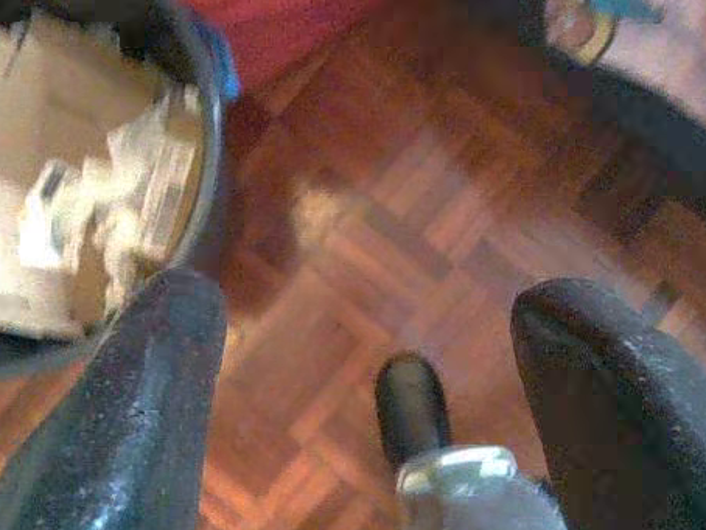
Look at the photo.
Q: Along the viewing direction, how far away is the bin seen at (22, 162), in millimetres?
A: 516mm
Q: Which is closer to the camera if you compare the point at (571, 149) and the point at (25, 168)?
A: the point at (25, 168)
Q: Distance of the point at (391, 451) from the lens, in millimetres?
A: 620mm
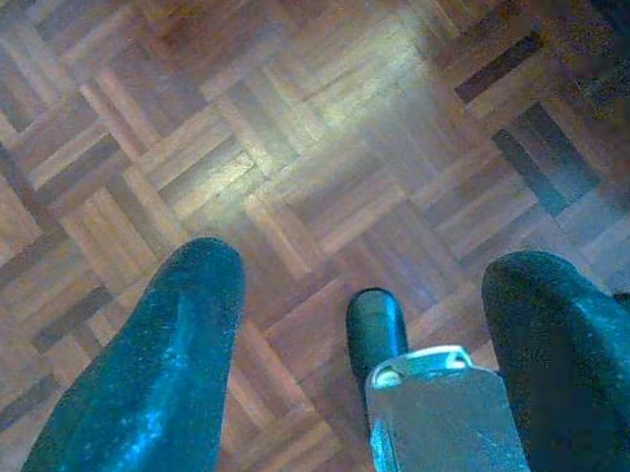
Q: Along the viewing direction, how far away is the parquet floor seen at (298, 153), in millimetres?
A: 669mm
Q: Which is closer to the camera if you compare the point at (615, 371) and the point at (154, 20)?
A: the point at (615, 371)
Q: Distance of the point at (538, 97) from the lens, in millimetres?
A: 650mm
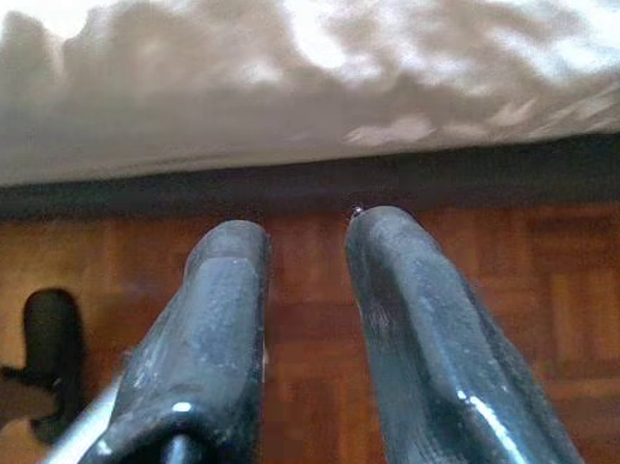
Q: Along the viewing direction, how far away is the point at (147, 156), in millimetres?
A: 406mm
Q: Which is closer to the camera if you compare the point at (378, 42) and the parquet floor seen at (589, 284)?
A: the point at (378, 42)
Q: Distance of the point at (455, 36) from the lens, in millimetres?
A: 328mm
